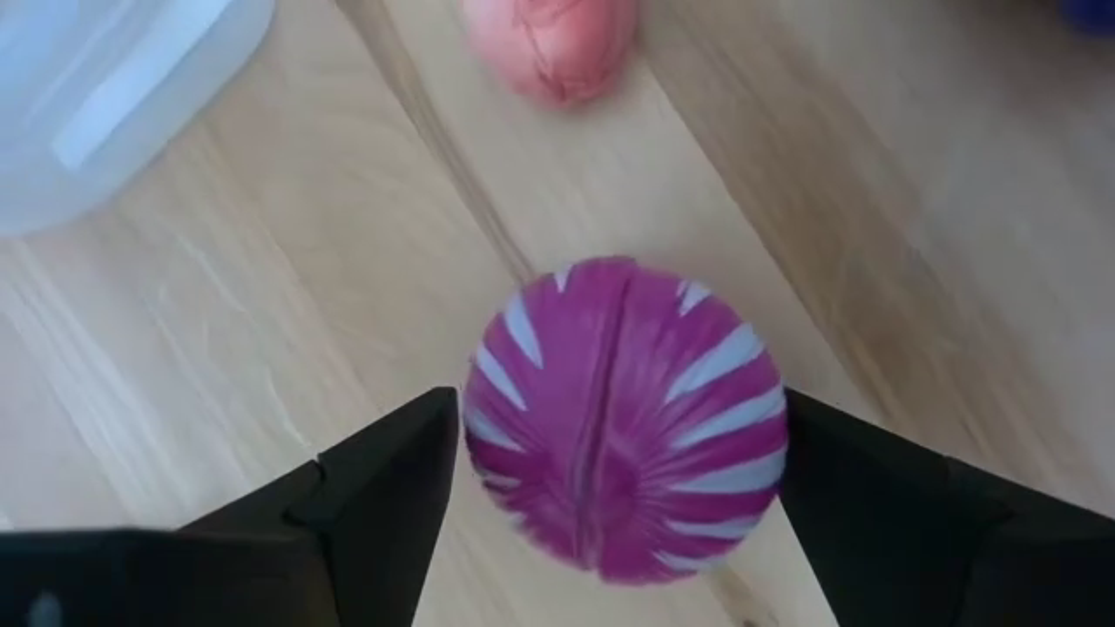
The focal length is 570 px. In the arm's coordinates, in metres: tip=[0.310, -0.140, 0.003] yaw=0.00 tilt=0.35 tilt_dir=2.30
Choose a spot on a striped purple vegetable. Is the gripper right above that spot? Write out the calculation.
Striped purple vegetable: at (626, 413)
Going straight down, the gripper lands at: (614, 417)
Gap right in the picture: about 0.006 m
Gap up in the picture: about 0.009 m
Picture right, in the arm's axes = (cos(yaw), sin(yaw)) = (cos(0.00), sin(0.00)) = (1.000, 0.000)
Picture up, in the arm's axes = (-sin(yaw), cos(yaw)) = (0.000, 1.000)
Move = gap right * picture right + gap up * picture up = 0.006 * (1.000, 0.000) + 0.009 * (0.000, 1.000) = (0.006, 0.009) m
Target = tip + move = (0.310, -0.140) + (0.006, 0.009) = (0.316, -0.131) m
Length of the move = sqrt(0.006^2 + 0.009^2) = 0.011 m
Lined up (within 0.02 m)? 0.011 < 0.02, so yes
